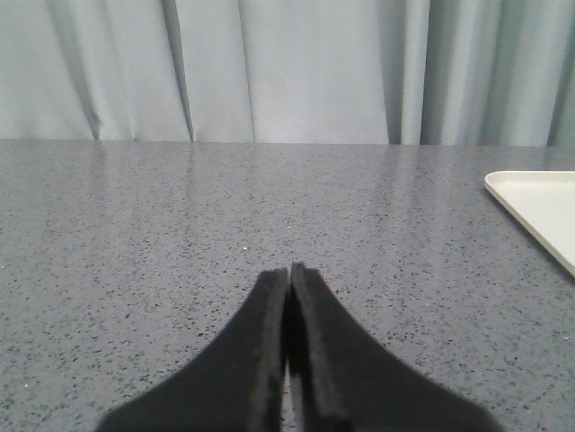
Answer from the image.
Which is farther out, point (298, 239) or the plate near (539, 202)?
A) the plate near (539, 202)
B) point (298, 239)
A
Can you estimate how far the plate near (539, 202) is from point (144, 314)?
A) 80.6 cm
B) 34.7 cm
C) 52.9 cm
B
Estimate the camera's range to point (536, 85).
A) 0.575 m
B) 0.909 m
A
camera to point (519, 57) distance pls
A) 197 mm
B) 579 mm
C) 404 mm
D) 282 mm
B
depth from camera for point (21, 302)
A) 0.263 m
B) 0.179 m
A
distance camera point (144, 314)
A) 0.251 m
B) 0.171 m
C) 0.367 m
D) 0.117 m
A
